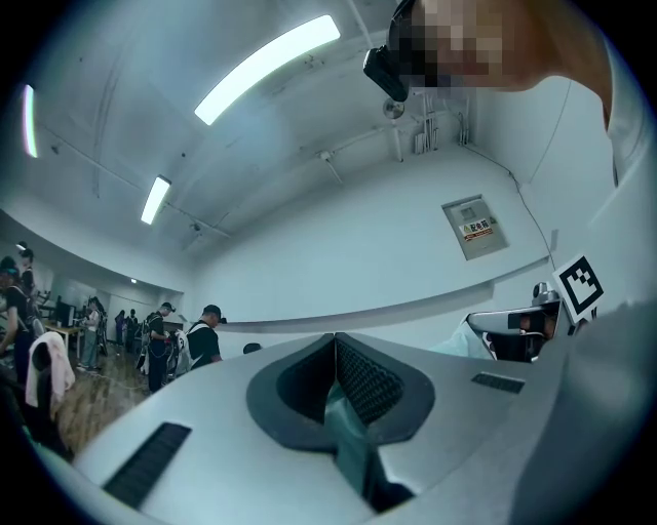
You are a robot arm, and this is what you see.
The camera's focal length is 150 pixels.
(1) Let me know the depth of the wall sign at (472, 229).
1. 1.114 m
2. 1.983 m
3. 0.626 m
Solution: 1. 1.114 m
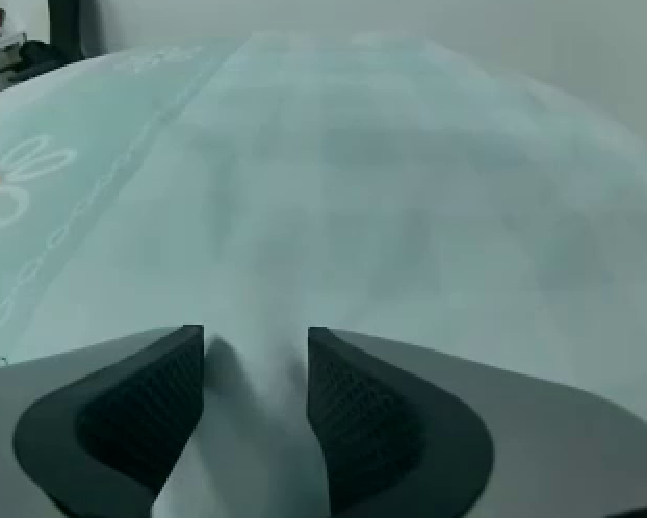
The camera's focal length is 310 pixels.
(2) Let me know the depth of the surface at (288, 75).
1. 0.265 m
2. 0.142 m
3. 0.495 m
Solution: 1. 0.265 m
